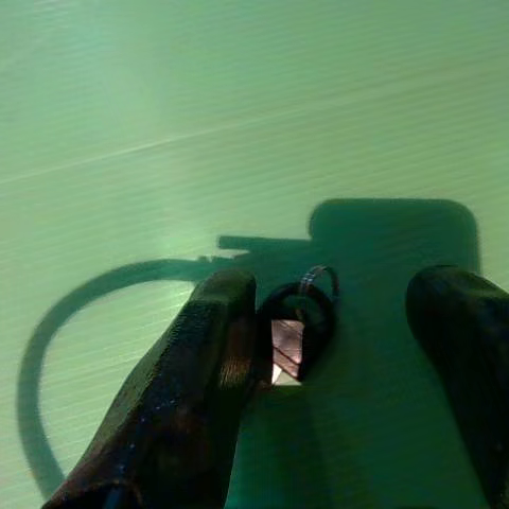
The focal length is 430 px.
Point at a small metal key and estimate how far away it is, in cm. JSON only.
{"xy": [299, 312], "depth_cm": 10.4}
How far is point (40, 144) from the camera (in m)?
0.12
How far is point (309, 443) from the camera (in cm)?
9.7
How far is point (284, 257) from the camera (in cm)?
11.4
